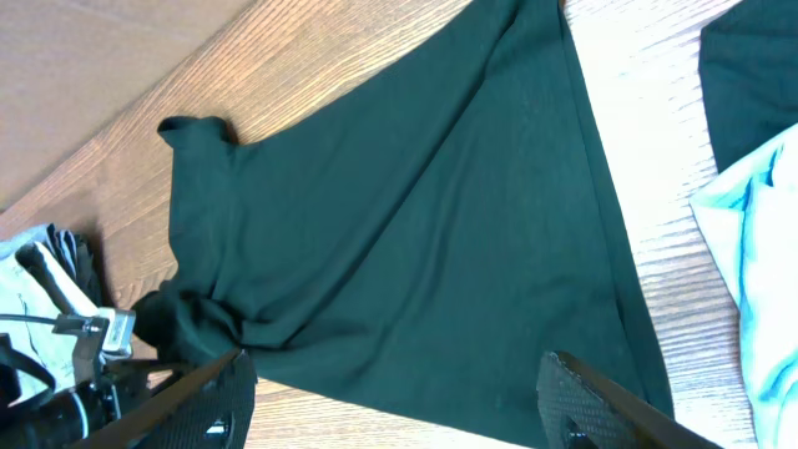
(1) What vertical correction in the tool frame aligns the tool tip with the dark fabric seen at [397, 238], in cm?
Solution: 10.7 centimeters down
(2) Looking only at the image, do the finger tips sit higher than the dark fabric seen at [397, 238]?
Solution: no
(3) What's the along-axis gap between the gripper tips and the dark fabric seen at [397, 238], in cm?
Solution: 28.2 centimeters
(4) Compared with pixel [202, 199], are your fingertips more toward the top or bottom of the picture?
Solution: bottom
